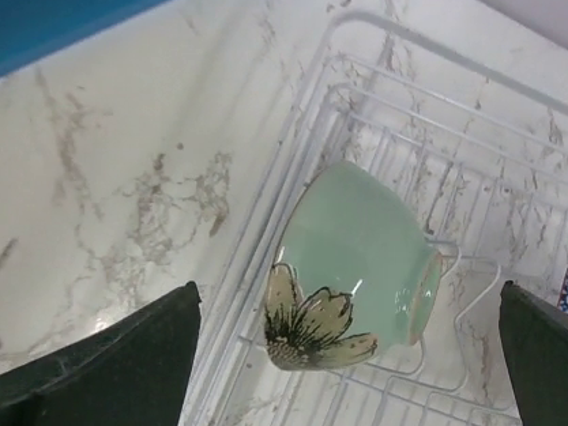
Give me the range from the camera to the pale green bowl at <354, 272>.
A. 25.0 cm
B. 16.3 cm
A
